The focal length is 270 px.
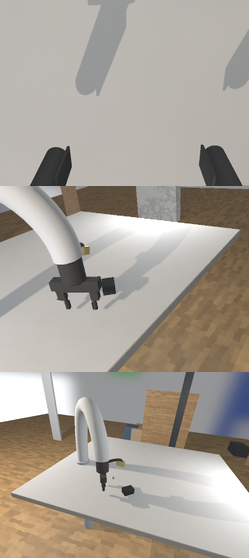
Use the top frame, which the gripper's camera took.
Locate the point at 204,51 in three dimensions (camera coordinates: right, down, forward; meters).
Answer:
(0.042, -0.022, 0.140)

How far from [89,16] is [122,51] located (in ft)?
0.08

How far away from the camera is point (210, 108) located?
0.15 metres

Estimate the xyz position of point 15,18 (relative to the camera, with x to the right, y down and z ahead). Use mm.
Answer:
(-53, -37, 136)

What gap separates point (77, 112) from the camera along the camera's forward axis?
0.15 metres

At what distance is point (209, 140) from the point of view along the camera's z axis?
0.16 metres

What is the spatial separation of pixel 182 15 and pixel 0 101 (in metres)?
0.11

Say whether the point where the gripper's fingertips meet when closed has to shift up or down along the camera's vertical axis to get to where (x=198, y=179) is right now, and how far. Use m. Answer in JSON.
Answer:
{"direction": "down", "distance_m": 0.023}

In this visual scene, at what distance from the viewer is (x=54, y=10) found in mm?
134

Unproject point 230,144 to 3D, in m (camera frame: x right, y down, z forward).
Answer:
(0.063, 0.031, 0.160)

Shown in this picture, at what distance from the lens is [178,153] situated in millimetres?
163

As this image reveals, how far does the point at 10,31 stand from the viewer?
13.8 centimetres

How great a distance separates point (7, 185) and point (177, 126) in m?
0.11

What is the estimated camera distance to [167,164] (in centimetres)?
16.6

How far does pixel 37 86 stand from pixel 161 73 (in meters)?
0.07

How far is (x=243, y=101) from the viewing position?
150 mm

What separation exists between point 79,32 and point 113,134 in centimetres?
6.1

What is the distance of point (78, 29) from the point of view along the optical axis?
0.14 metres

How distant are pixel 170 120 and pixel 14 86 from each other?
0.09 m

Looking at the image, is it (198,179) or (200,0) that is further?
(198,179)

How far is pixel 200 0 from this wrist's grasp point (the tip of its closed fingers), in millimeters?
84
